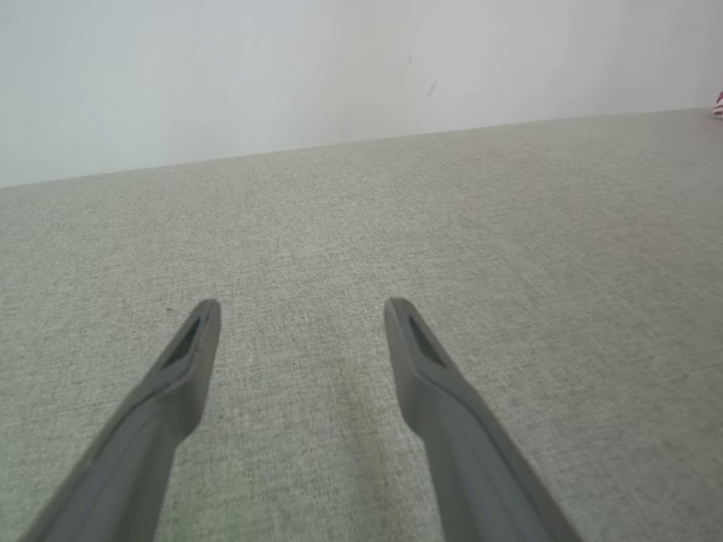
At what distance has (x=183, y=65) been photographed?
0.417 m

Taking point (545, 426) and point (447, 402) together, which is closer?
point (447, 402)

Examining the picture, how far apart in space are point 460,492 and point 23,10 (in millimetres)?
516

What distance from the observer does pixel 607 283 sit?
190 mm

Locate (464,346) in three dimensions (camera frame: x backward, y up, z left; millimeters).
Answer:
(-155, -28, -37)

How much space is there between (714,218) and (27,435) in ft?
1.080

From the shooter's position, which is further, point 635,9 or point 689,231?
point 635,9

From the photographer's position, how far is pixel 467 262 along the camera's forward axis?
0.642 feet

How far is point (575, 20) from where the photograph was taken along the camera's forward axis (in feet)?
1.778

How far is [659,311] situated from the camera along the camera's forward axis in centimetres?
17.7

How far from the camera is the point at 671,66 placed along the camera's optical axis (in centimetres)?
61.8

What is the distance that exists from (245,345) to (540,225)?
0.529 ft

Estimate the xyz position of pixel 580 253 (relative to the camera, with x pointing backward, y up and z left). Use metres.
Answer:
(-0.206, 0.008, -0.100)

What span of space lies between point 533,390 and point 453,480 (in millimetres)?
87

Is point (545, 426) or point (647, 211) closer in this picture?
point (545, 426)

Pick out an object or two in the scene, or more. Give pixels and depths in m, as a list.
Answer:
- white wall [264, 55]: 0.441 m

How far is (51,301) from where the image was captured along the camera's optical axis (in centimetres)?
16.2

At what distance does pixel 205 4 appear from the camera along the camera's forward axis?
1.311 ft
